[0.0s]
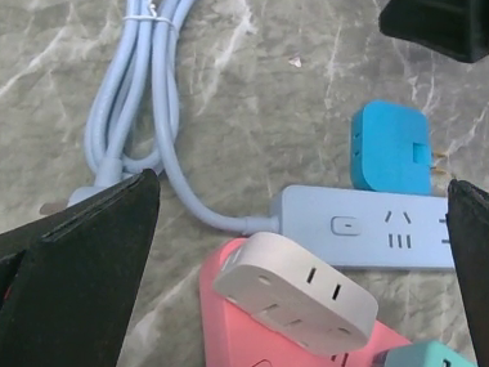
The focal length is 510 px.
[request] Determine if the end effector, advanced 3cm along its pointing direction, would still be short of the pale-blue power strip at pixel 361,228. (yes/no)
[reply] yes
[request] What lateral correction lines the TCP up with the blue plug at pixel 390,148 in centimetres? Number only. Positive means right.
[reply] 5.0
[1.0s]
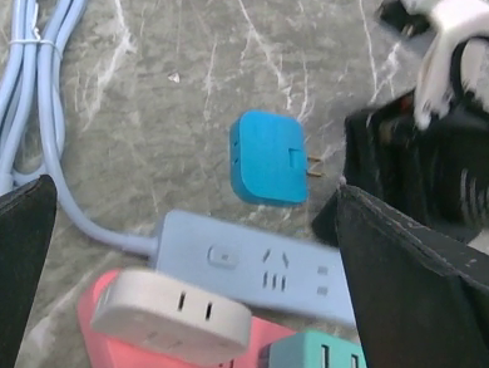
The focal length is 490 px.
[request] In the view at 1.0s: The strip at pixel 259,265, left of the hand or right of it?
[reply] right
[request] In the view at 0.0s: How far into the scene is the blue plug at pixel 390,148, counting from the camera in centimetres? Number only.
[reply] 33.1
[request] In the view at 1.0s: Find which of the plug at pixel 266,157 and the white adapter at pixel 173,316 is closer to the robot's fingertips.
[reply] white adapter
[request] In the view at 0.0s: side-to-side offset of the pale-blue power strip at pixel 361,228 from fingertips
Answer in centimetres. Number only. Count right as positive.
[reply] 2.8
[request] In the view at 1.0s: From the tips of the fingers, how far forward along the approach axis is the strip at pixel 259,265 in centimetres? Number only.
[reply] 4.0
